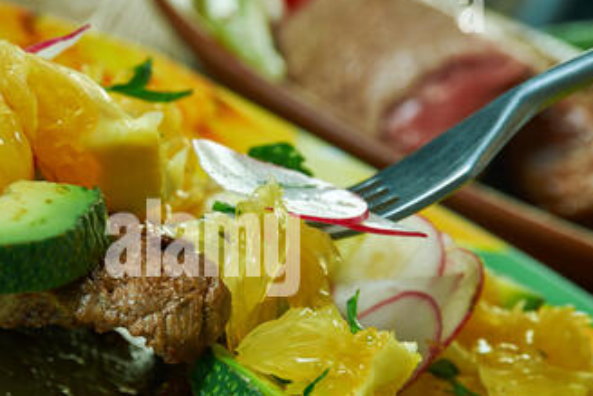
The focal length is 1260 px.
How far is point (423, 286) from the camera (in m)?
0.265
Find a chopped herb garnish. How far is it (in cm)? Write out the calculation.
Position in the image: (141, 87)
Opposite edges: (109, 87), (187, 96)
Size in pixels = sqrt((187 - 109)^2 + (96 - 87)^2) = 79 px
Physical size: about 1.7 cm
Depth = focal length * physical size / size in pixels = 1260 * 1.7 / 79 = 27.1 cm
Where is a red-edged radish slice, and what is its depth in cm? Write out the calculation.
Position in the image: (290, 181)
Opposite edges: (194, 149), (367, 216)
Size in pixels = sqrt((367 - 194)^2 + (216 - 149)^2) = 186 px
Physical size: about 3.8 cm
Depth = focal length * physical size / size in pixels = 1260 * 3.8 / 186 = 25.7 cm
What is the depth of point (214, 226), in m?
0.250
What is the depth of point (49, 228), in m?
0.220
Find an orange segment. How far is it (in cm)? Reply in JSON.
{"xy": [342, 384], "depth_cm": 22.3}
